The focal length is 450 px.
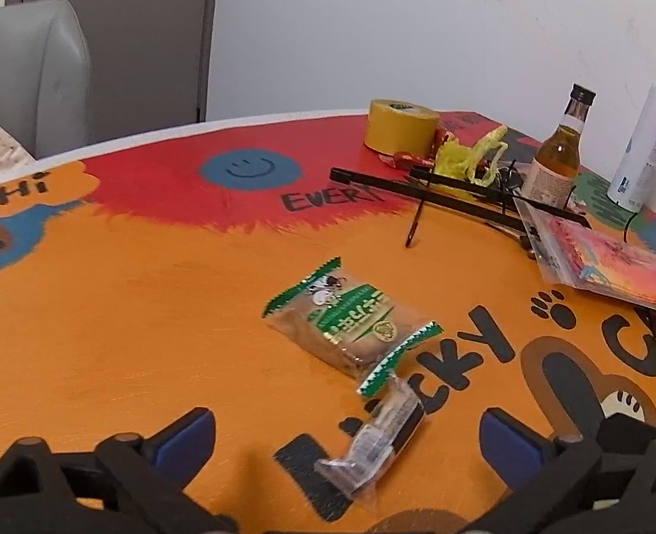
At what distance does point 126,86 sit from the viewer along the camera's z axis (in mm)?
1637

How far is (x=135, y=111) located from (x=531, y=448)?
2.00m

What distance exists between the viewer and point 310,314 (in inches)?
9.09

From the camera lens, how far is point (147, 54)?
161.4 cm

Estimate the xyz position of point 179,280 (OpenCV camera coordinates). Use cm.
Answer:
(-9.4, 0.7, 27.1)

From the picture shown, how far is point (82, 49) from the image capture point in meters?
0.71

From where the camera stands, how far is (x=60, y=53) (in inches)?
27.48

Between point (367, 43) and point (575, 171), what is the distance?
0.80m

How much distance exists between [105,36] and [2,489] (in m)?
1.89

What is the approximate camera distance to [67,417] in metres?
0.18

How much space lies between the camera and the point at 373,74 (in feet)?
3.45

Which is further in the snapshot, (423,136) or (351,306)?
(423,136)

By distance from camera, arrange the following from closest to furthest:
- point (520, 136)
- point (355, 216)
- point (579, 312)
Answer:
point (579, 312), point (355, 216), point (520, 136)

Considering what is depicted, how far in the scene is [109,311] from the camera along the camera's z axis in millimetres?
240

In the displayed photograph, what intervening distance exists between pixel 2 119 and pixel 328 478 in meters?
0.98

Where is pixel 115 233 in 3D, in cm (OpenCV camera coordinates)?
(-15.5, -2.7, 30.1)

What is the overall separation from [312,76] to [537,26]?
28.69 inches

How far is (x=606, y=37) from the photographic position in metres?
0.57

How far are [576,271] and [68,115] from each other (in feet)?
2.88

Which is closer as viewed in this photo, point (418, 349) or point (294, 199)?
point (418, 349)

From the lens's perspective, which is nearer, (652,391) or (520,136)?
(652,391)

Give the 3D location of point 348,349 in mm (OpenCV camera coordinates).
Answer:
(10, 40, 218)

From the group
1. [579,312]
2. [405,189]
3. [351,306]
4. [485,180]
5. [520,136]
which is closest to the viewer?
[351,306]
